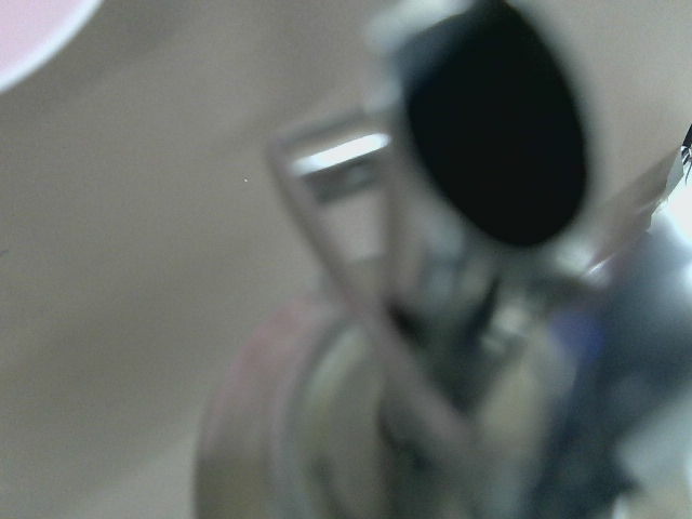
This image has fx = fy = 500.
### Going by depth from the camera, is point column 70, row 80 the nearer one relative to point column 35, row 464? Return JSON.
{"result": true}

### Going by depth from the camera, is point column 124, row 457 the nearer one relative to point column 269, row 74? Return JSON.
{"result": false}

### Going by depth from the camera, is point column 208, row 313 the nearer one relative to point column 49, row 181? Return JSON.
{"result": false}

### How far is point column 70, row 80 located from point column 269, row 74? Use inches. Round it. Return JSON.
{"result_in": 3}

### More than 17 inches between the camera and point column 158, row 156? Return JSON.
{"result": false}

